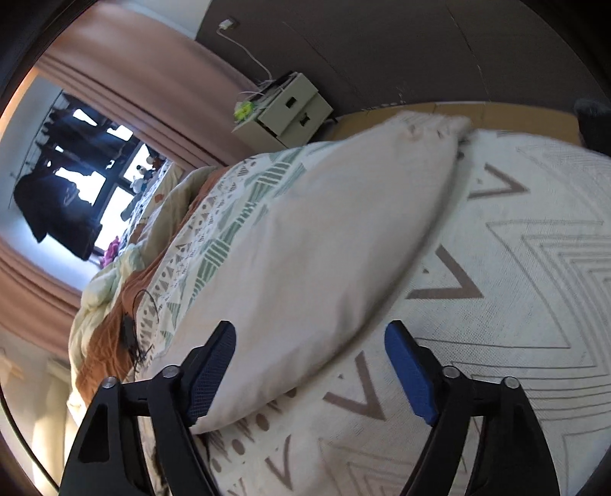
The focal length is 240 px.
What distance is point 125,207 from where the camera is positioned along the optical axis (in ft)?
5.872

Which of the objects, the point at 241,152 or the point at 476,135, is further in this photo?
the point at 241,152

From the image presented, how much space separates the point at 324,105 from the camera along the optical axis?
3.787 feet

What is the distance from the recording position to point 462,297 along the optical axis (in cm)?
10.8

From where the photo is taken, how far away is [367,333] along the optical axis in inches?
5.31

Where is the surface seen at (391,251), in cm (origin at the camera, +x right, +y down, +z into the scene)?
(5.3, -0.6, 14.4)

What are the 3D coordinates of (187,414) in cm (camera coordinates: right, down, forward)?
(-3.9, 4.9, 5.6)

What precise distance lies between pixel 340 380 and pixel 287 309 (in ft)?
0.247

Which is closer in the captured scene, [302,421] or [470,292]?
[470,292]

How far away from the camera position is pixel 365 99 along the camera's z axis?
1.041 metres

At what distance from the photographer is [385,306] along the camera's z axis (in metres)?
0.136

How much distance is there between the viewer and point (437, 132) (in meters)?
0.155

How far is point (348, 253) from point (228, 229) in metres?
0.273

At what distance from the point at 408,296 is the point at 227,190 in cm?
48.7

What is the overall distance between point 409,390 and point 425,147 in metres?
0.177

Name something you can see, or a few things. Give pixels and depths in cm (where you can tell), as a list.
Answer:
- pink curtains (126, 80)
- white nightstand (290, 109): 104.8 cm

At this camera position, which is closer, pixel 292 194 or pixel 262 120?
pixel 292 194

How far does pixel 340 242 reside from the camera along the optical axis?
0.179 metres
